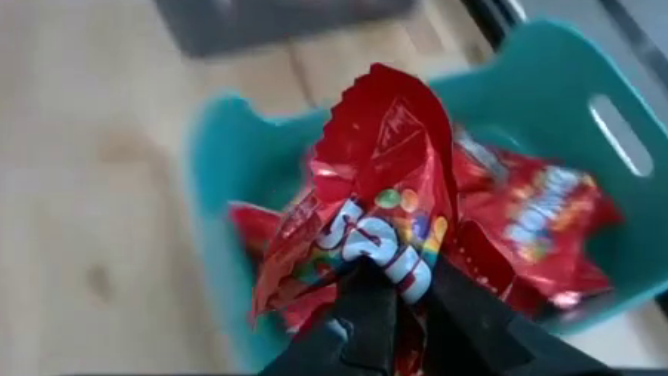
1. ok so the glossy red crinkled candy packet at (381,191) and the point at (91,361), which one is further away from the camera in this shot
point at (91,361)
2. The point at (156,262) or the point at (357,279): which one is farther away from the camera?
point at (156,262)
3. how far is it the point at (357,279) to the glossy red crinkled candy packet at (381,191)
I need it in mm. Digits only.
25
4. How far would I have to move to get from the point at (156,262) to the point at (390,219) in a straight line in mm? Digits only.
196
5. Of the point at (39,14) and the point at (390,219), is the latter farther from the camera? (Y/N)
N.
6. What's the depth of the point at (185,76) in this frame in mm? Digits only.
323
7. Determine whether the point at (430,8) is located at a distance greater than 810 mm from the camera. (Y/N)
N.
